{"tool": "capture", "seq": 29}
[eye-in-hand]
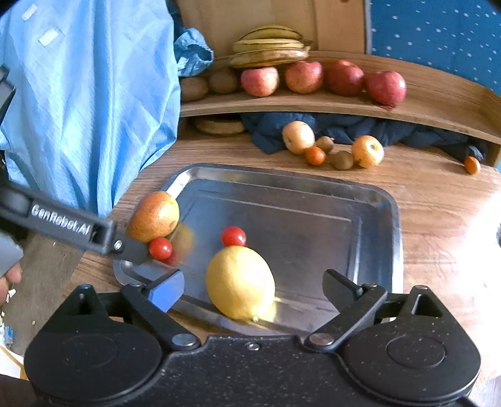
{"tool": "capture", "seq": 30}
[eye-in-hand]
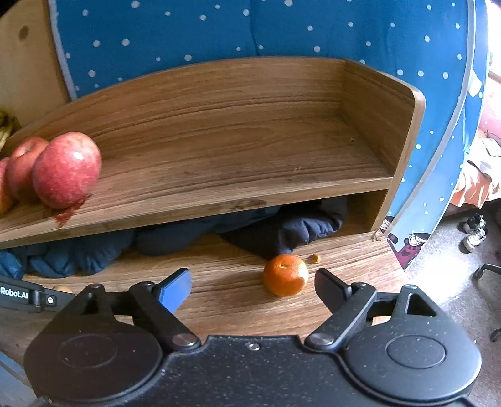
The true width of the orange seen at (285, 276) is 1.4in.
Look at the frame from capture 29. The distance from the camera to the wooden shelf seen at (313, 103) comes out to 12.9in.
